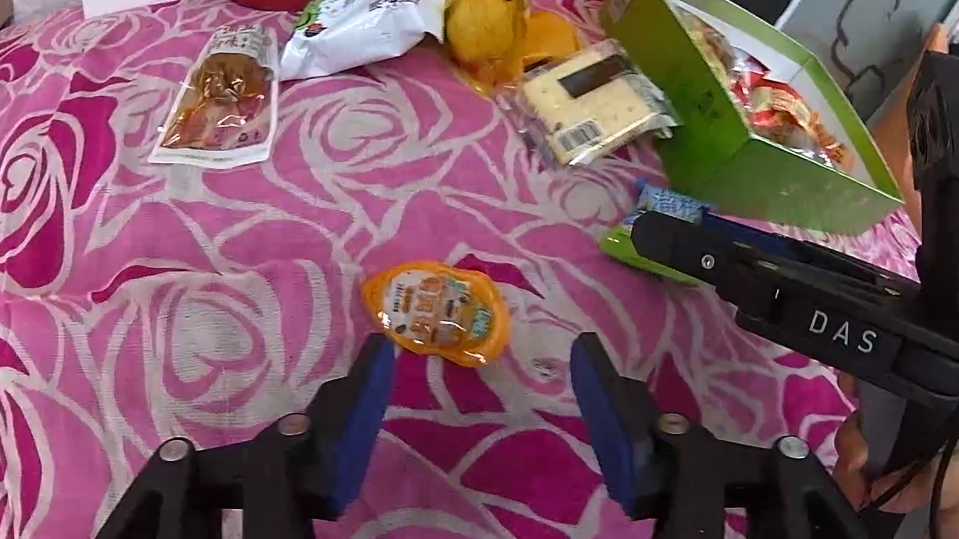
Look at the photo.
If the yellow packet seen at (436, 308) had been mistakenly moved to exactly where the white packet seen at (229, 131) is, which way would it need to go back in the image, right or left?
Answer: Right.
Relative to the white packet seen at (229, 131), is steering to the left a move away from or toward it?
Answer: Toward.
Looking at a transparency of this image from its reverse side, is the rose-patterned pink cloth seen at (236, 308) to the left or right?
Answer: Right.
